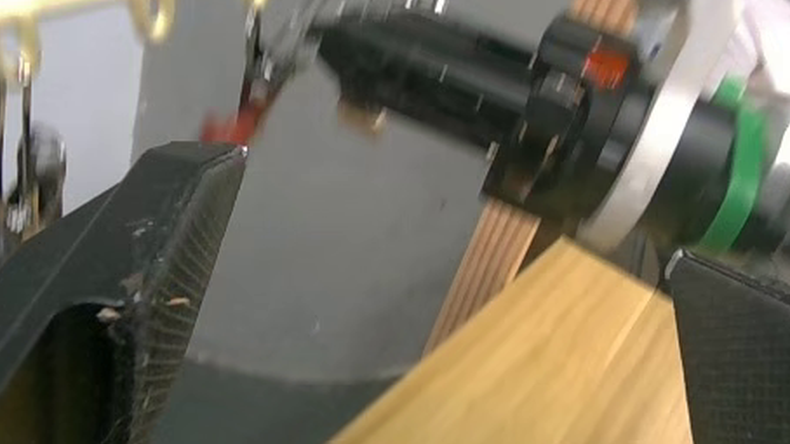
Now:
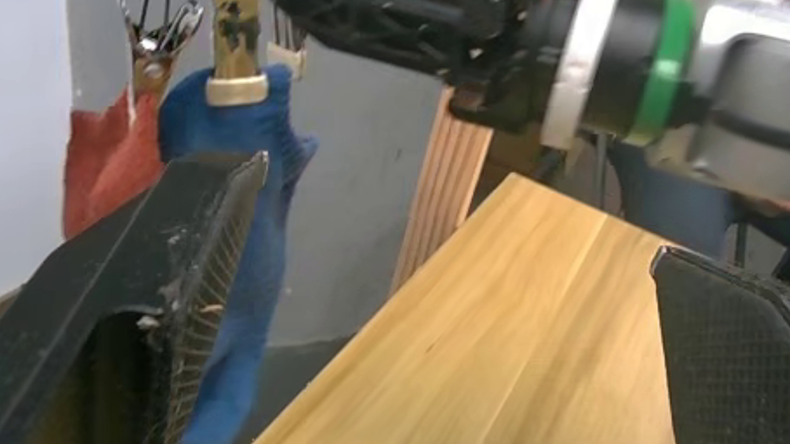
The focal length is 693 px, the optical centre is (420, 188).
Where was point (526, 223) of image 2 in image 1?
[573, 289]
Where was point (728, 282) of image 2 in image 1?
on the gripper
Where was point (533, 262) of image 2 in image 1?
[578, 329]
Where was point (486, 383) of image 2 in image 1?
out of view
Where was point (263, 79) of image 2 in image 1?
moved
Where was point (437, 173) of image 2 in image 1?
[491, 229]
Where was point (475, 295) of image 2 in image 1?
[519, 355]
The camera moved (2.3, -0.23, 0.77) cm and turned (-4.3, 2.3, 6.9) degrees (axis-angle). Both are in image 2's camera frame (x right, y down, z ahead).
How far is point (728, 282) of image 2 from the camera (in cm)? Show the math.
Match in image 1: it moves with the camera, so can't triangulate
Depth ≈ 8.6 cm
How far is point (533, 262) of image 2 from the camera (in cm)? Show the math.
Match in image 1: (578, 329)
Lens distortion: small
Corrected for the turn = (578, 329) rotated by (4.3, -2.3, -6.9) degrees = (560, 257)
Disparity in x = 560 − 533 = 27 px
Pixels from centre = 560 − 420 = 140 px
Depth = (focal length × move right − pixels from centre × move ahead) ÷ disparity = (693 × 2.3 − 140 × 0.77) ÷ 27 = (1593.9 − 107.8) ÷ 27 = 1486.1 ÷ 27 = 55.0 cm
